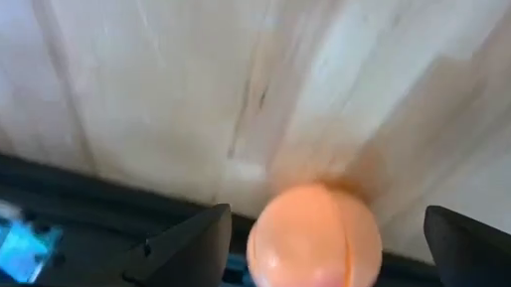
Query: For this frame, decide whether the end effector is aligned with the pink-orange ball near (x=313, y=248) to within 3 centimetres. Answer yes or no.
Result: yes
